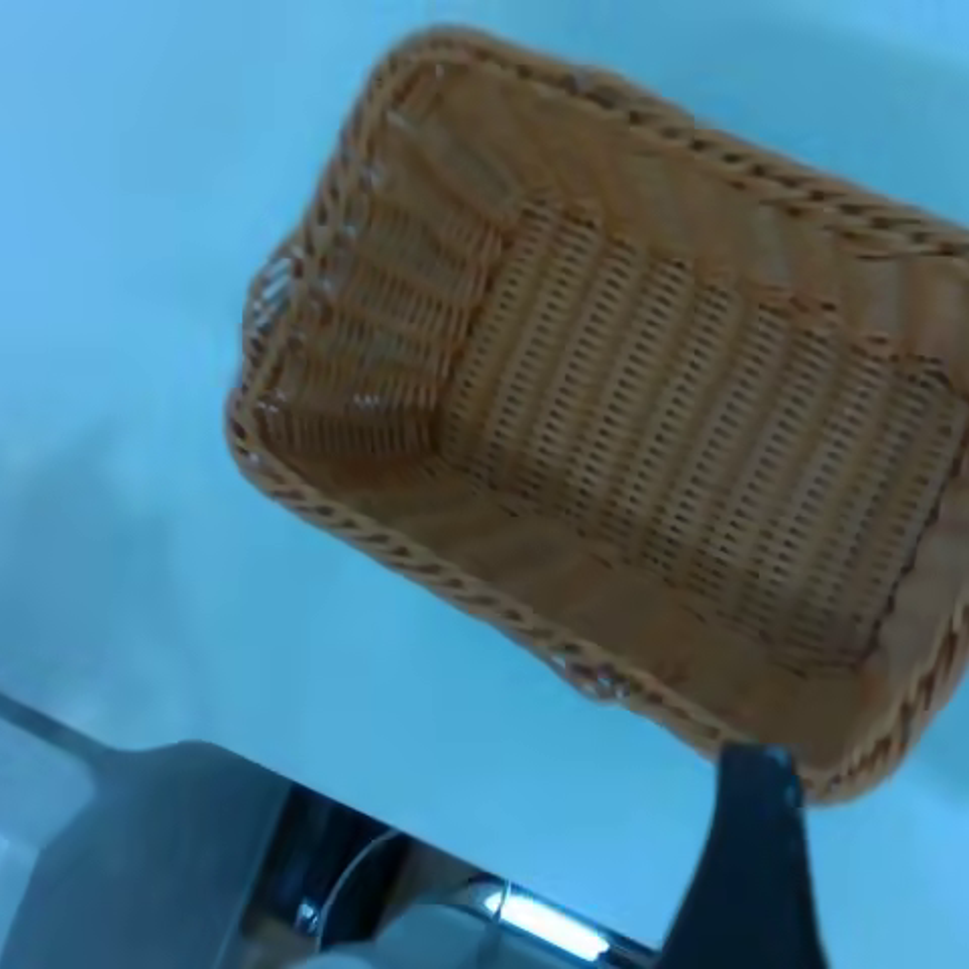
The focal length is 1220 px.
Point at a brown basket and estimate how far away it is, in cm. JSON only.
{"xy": [689, 404], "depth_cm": 56.7}
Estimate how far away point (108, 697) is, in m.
0.661
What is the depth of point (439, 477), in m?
0.576
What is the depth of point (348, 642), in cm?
62.3
